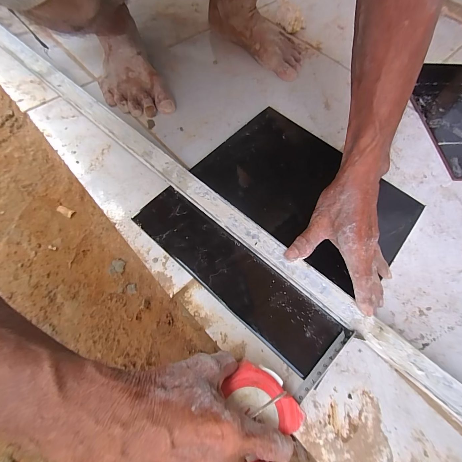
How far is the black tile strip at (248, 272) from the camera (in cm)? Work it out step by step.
Edge pixels: (154, 197), (324, 353)
Actual size ≈ 28.7 cm
Size in pixels = √((324 - 154)² + (353 - 197)²) = 231 px
Focal length ≈ 250 px
Depth = focal length × actual size / size in pixels = 250 × 28.7 / 231 = 31.1 cm
